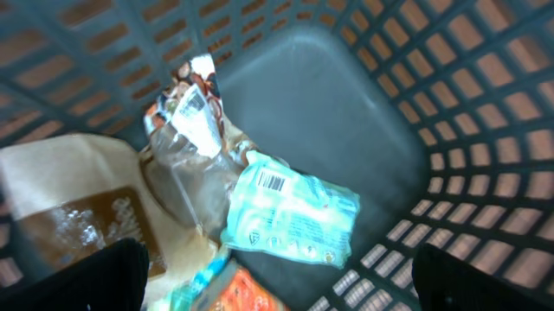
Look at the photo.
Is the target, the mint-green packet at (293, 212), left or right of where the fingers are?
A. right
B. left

A

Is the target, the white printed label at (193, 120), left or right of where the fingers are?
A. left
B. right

A

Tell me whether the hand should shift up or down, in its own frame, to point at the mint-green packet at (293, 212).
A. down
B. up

A

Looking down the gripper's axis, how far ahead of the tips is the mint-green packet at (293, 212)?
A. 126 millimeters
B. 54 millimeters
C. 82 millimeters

A

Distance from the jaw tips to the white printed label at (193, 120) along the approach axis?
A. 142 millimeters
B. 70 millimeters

A

